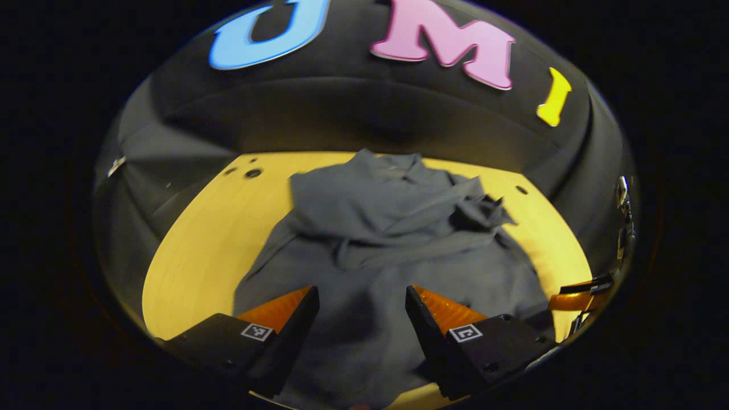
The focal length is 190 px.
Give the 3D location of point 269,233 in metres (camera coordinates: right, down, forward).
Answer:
(-0.154, 0.043, 0.268)

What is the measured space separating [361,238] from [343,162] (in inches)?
11.41

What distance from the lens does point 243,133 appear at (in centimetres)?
40.2

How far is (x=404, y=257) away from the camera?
0.777ft

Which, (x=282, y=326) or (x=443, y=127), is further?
(x=443, y=127)

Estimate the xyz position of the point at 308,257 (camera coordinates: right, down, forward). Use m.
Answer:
(-0.077, 0.074, 0.238)

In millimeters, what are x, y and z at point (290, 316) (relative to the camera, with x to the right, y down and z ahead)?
(-45, 75, 88)

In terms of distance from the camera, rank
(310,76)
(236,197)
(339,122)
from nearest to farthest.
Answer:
(310,76) → (236,197) → (339,122)

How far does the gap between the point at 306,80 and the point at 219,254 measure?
421mm

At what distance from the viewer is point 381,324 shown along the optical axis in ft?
0.532

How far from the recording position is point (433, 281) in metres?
0.205

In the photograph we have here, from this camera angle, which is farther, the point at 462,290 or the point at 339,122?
the point at 339,122

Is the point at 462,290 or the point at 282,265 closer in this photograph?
the point at 462,290

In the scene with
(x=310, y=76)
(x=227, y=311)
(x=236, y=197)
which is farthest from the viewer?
(x=236, y=197)

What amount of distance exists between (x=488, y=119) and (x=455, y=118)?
0.099 meters

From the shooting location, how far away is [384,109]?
0.360 meters

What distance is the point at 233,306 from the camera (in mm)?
157

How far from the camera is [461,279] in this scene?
0.198 metres

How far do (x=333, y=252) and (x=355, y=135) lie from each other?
1.127 ft

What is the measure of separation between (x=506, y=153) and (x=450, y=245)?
1.492 feet

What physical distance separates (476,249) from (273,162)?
0.525 meters

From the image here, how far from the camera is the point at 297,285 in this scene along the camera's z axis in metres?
0.202

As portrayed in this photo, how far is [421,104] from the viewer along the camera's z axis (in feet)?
1.113
